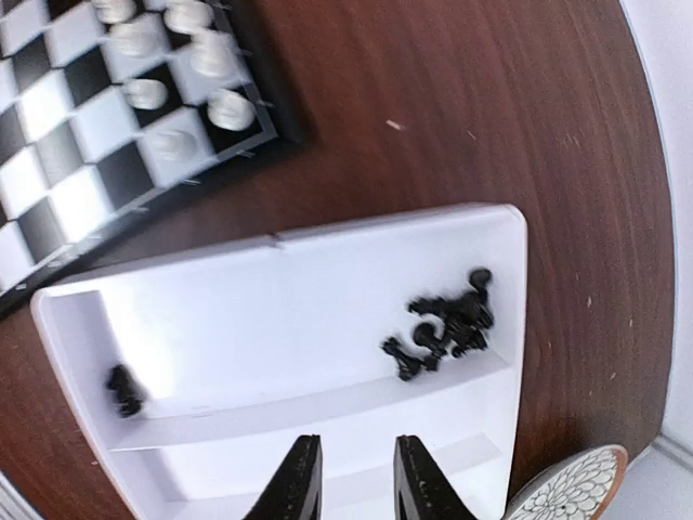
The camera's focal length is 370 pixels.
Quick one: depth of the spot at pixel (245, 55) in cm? approximately 16.6 cm
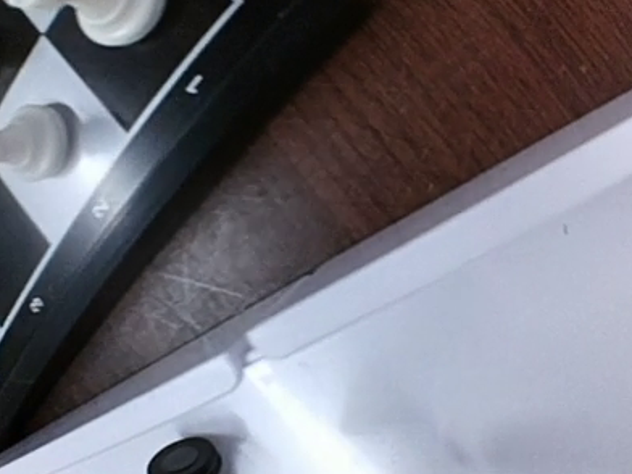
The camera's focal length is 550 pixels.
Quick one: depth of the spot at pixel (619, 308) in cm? approximately 9.0 cm
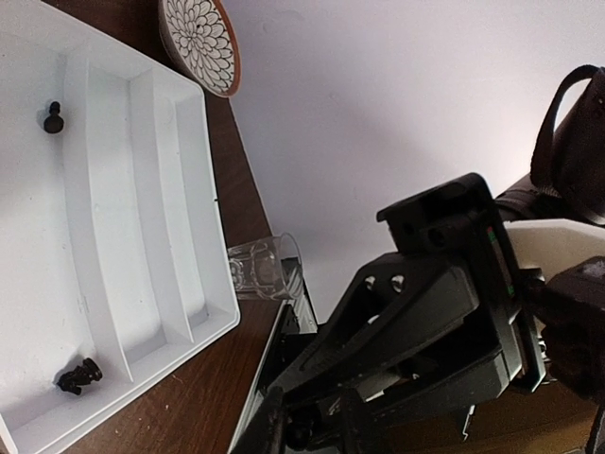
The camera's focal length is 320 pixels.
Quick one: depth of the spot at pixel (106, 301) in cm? approximately 17.8 cm
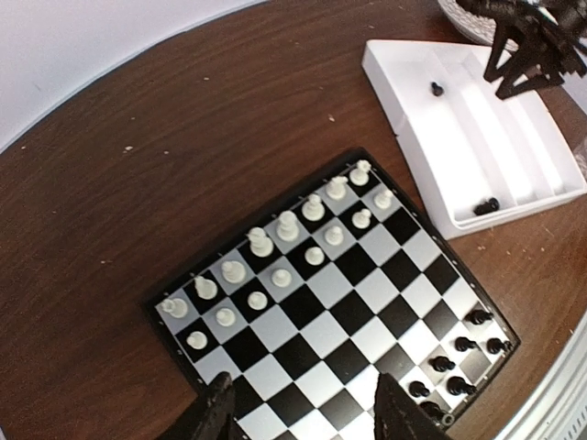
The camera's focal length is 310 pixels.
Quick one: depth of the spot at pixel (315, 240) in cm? approximately 28.7 cm
